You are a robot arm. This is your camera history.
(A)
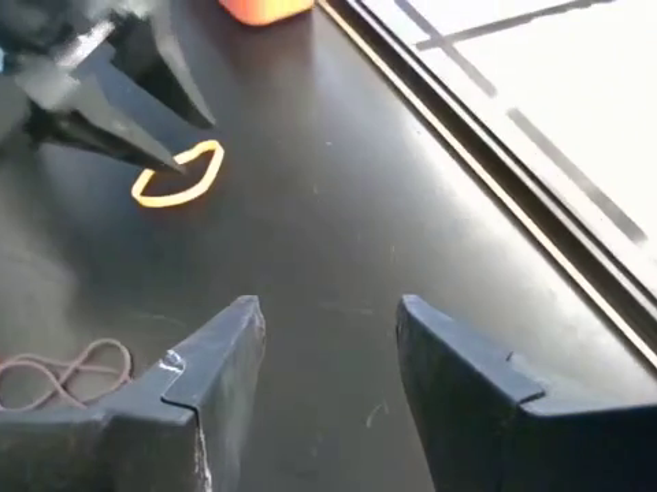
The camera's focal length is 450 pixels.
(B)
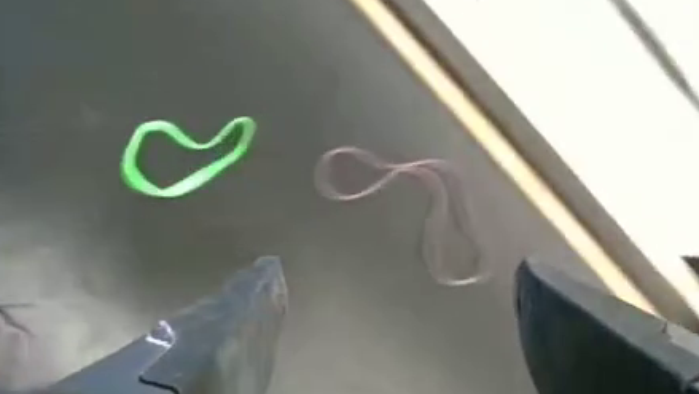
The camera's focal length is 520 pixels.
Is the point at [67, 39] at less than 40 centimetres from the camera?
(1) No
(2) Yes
2
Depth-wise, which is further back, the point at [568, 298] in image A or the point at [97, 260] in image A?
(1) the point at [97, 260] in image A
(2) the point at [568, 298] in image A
2
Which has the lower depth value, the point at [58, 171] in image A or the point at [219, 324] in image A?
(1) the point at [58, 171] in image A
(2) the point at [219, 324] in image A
2
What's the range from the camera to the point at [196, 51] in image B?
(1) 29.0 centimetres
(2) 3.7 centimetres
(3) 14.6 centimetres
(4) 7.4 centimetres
1
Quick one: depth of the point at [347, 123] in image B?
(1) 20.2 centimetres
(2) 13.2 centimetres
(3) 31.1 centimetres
3
